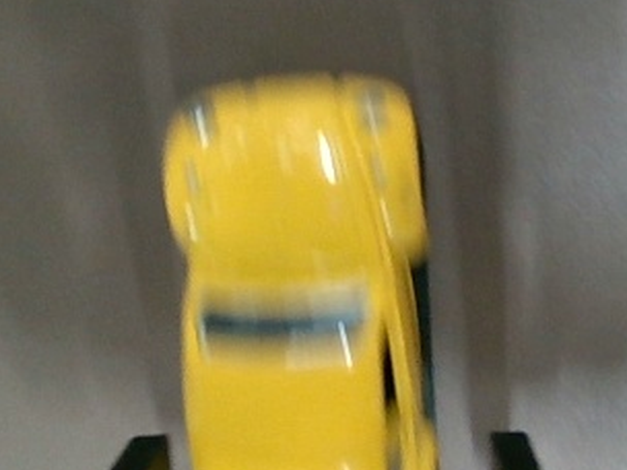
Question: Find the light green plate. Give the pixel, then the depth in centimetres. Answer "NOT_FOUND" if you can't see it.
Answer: NOT_FOUND

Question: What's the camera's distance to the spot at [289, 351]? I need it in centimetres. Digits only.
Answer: 13.1

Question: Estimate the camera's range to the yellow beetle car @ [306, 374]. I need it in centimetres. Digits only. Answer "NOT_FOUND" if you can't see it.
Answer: 13.1

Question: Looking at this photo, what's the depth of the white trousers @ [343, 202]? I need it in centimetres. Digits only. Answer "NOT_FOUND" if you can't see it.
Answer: NOT_FOUND

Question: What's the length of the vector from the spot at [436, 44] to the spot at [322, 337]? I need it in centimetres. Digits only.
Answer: 5.9

